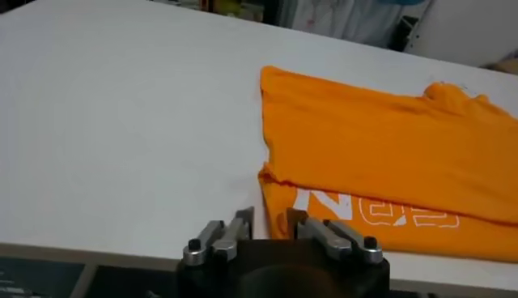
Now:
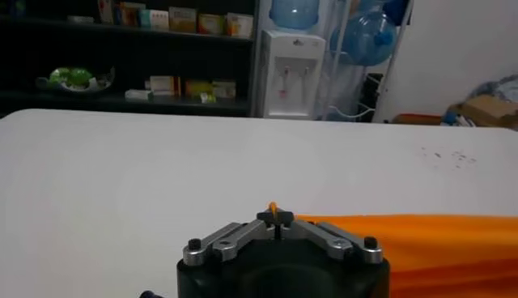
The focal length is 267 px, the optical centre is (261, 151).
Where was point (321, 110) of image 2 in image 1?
hidden
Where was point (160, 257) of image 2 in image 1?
[202, 100]
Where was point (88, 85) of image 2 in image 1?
out of view
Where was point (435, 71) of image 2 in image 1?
[477, 24]
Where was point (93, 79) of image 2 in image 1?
out of view
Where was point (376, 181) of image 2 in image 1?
[380, 90]
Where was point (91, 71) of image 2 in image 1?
out of view
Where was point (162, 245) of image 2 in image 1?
[202, 95]
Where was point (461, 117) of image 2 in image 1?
hidden
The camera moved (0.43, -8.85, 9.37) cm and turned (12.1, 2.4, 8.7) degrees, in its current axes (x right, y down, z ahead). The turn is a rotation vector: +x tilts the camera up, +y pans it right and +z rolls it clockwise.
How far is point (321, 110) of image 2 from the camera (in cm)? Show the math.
In image 1: hidden, so can't triangulate
Estimated depth ≈ 183.3 cm
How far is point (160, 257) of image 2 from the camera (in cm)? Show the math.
In image 1: (202, 100)
Lens distortion: small
Without the rotation = (202, 100) rotated by (-12.1, -2.4, -8.7) degrees = (188, 167)
Parallax in y = 167 - 257 = -90 px
Pixels from centre = 167 - 151 = 16 px
Depth = (focal length × move down - pixels from centre × move ahead) / parallax = (267 × (-8.85) - 16 × 9.37) / (-90) = (-2362.95 - 149.92) / (-90) = -2512.87 / (-90) = 27.9 cm
